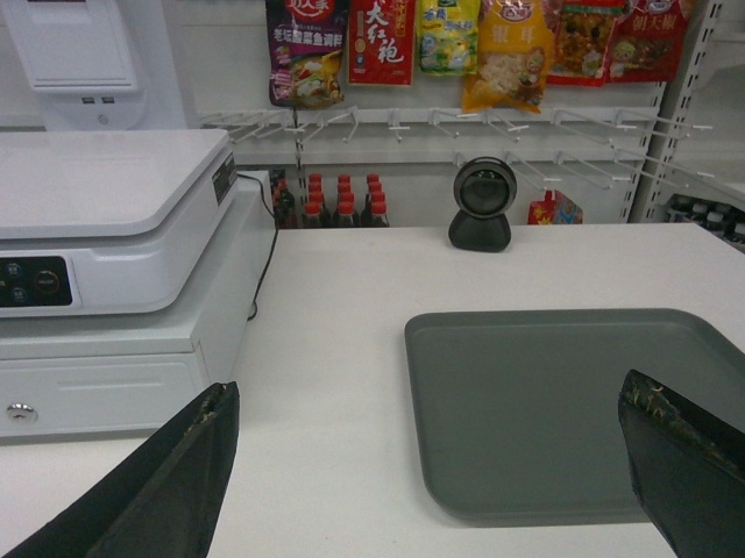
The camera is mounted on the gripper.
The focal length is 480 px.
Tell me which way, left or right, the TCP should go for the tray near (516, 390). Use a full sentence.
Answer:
With respect to the fingers, the tray near (516, 390) is located on the right.
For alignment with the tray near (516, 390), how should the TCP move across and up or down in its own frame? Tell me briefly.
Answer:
Shift 118 millimetres to the right and 240 millimetres down.
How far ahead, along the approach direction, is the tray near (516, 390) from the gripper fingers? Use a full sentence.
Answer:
Only counting the approach direction, the tray near (516, 390) is forward of the fingertip plane by 261 millimetres.
